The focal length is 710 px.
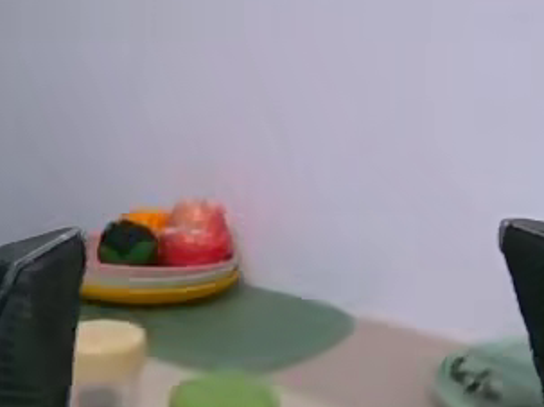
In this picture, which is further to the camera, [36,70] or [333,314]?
[36,70]

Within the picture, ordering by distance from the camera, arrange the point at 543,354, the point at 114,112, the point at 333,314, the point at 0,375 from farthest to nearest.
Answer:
the point at 114,112 > the point at 333,314 > the point at 543,354 > the point at 0,375

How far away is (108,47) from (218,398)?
0.697m

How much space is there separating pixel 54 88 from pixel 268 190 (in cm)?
34.9

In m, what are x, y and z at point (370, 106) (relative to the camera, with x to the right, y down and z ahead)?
(0.089, -0.087, 0.651)

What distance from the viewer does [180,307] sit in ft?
2.252

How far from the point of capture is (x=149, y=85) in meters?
0.810

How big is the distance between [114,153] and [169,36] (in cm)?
16.0

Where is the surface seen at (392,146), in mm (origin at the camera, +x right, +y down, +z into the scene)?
(107, -50, 641)

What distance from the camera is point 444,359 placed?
53.1cm

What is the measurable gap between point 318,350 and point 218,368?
0.093 metres

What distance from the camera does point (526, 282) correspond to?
0.096m

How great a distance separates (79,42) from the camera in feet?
2.836

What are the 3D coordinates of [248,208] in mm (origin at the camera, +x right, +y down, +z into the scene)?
(-25, 6, 750)

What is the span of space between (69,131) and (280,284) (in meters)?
0.356

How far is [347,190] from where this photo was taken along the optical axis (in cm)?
67.5

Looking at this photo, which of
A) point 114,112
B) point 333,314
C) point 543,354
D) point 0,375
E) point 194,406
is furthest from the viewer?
point 114,112

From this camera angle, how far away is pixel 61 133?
35.59 inches

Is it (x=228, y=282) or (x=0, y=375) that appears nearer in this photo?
(x=0, y=375)

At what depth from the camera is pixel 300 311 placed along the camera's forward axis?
687 millimetres

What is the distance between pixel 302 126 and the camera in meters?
0.700
